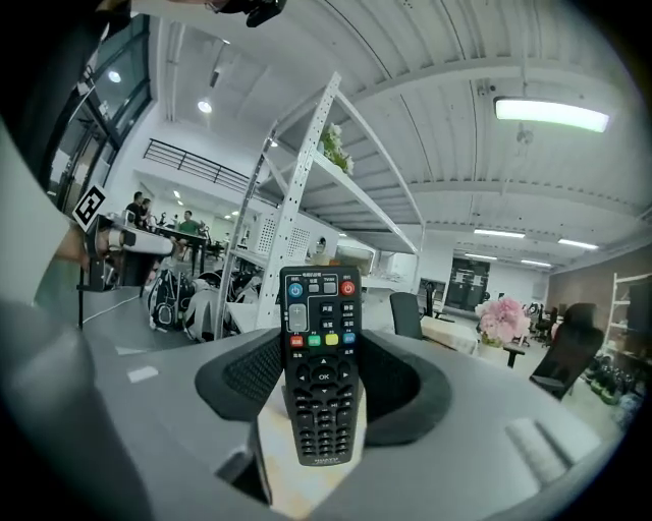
Prompt: black remote control visible?
Response: yes

